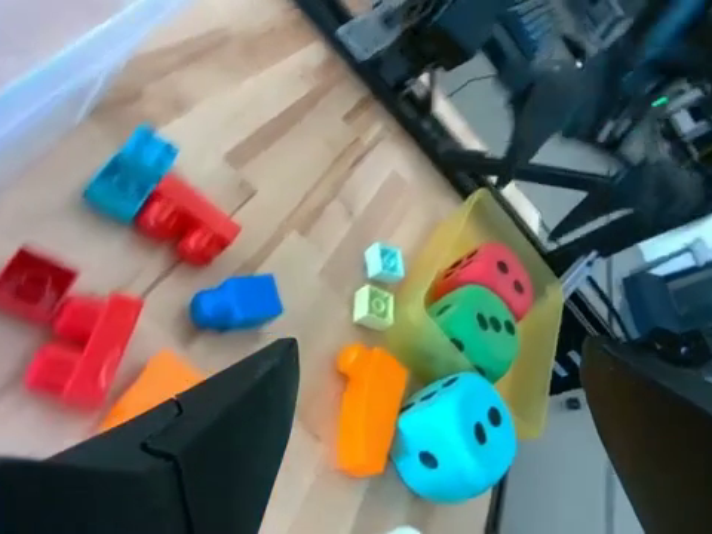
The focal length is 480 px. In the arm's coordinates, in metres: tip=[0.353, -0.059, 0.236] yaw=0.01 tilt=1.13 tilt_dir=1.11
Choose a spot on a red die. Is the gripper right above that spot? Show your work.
Red die: pixel (490, 267)
Spot straight below the gripper: (104, 489)
Error right in the picture ~ 0.272 m
Error up in the picture ~ 0.231 m
Picture right, in the arm's axes = (cos(yaw), sin(yaw)) = (cos(0.01), sin(0.01)) = (1.000, 0.010)
Picture up, in the arm's axes = (-sin(yaw), cos(yaw)) = (-0.010, 1.000)
Move = error right * picture right + error up * picture up = 0.272 * (1.000, 0.010) + 0.231 * (-0.010, 1.000) = (0.270, 0.234) m
New position = tip + move = (0.353, -0.059) + (0.270, 0.234) = (0.623, 0.175) m
Distance to move = sqrt(0.270**2 + 0.234**2) = 0.357 m
Lined up (within 0.02 m)? 0.357 >= 0.02, so no
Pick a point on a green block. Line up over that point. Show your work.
Green block: pixel (473, 318)
Spot straight below the gripper: (104, 489)
Error right in the picture ~ 0.239 m
Error up in the picture ~ 0.162 m
Picture right, in the arm's axes = (cos(yaw), sin(yaw)) = (cos(0.01), sin(0.01)) = (1.000, 0.010)
Picture up, in the arm's axes = (-sin(yaw), cos(yaw)) = (-0.010, 1.000)
Move = error right * picture right + error up * picture up = 0.239 * (1.000, 0.010) + 0.162 * (-0.010, 1.000) = (0.237, 0.164) m
New position = tip + move = (0.353, -0.059) + (0.237, 0.164) = (0.590, 0.105) m
Distance to move = sqrt(0.237**2 + 0.164**2) = 0.288 m
Lined up before moving (within 0.02 m)? 0.288 >= 0.02, so no
